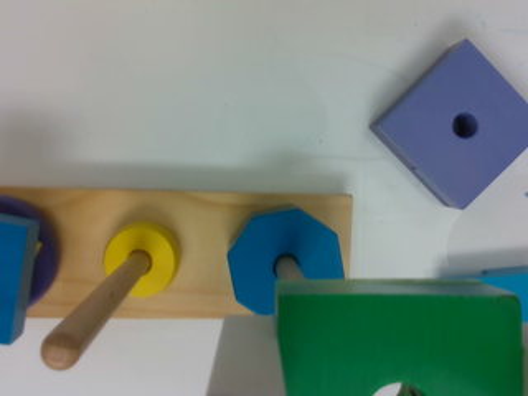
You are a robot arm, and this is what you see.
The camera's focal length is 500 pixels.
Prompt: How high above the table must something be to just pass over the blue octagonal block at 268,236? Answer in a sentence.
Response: It reaches 4.9 cm.

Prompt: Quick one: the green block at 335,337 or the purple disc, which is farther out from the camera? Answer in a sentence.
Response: That's the purple disc.

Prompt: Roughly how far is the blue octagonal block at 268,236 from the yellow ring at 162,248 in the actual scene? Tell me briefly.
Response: Approximately 6.7 cm.

